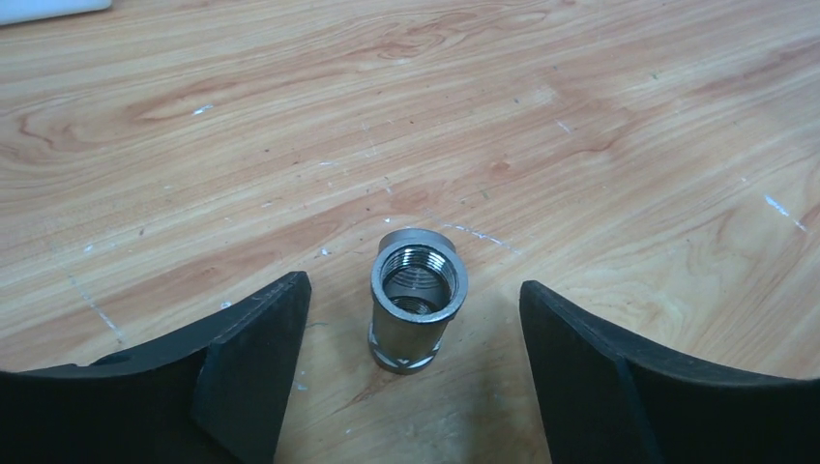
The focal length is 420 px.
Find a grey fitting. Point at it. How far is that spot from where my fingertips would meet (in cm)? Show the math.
Where the fingertips would meet: pixel (415, 288), depth ≈ 14.9 cm
Grey fitting: pixel (420, 270), depth ≈ 12.2 cm
Ahead = object depth - fingertip depth = 12.2 - 14.9 = -2.7 cm
Right of the fingertips ≈ 0.1 cm
Down from the fingertips ≈ -0.9 cm
Straight-line distance = √(ahead² + right² + down²) = √((-2.7)² + 0.1² + (-0.9)²) = 2.8 cm
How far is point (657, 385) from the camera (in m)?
0.07
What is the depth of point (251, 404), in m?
0.10
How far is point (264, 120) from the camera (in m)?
0.20
